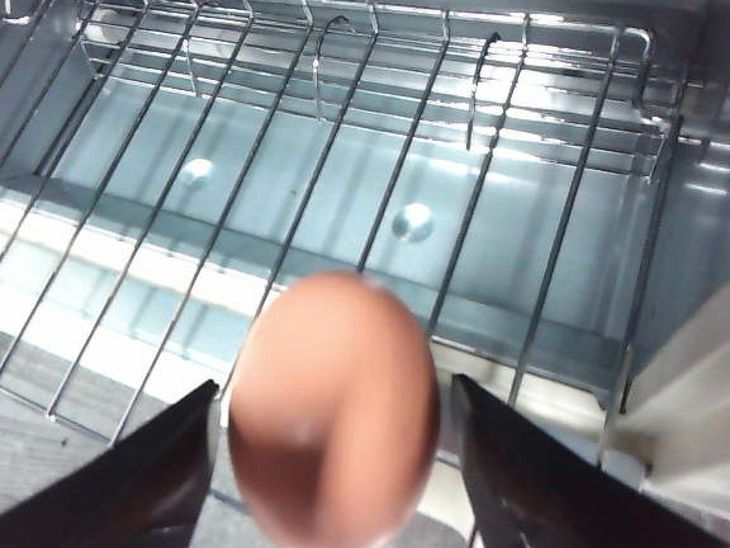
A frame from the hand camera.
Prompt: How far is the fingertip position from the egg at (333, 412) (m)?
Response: ~0.022 metres.

